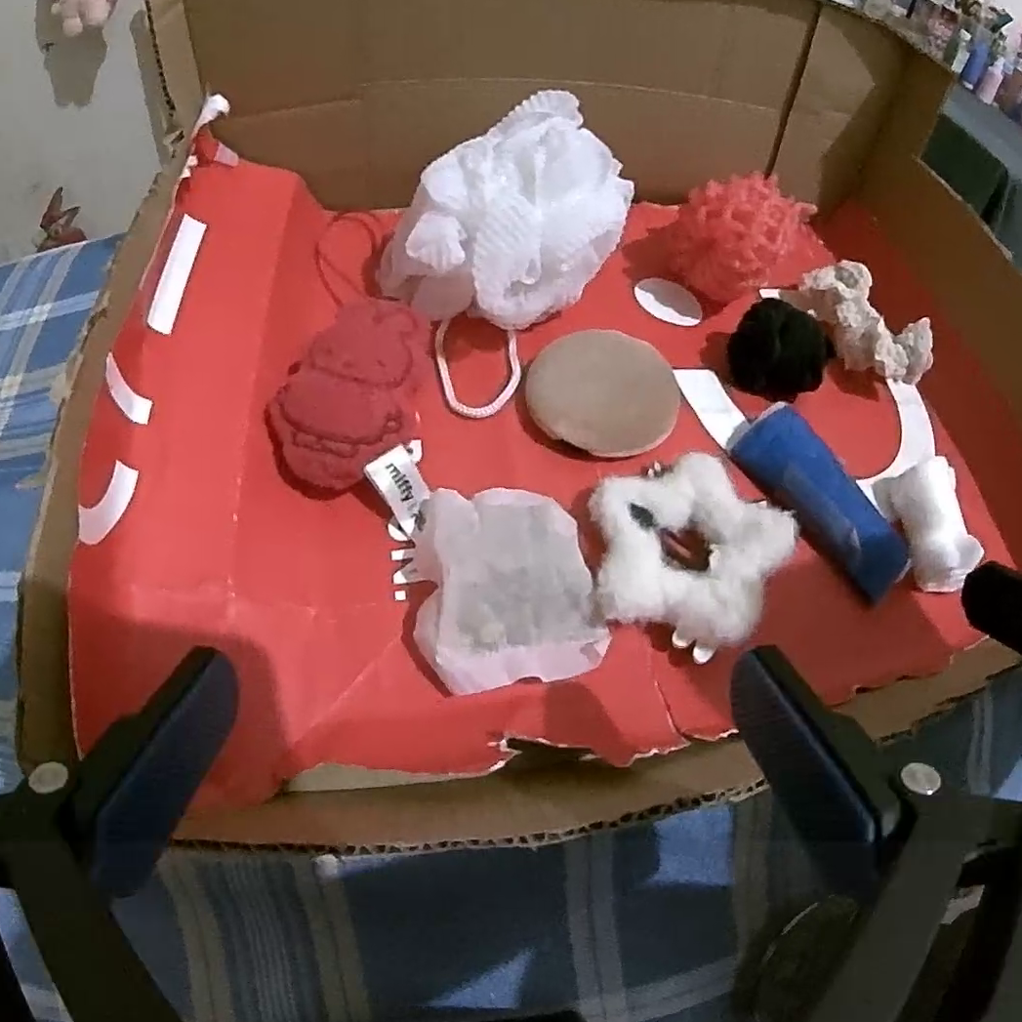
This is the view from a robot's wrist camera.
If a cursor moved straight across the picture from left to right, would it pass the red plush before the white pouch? Yes
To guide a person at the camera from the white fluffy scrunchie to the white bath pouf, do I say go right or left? Left
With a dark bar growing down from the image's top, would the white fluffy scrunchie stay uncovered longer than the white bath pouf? Yes
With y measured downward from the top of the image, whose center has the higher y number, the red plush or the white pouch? The white pouch
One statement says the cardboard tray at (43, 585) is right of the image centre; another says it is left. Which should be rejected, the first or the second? The first
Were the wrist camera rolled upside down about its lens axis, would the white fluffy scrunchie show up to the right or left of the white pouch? Left
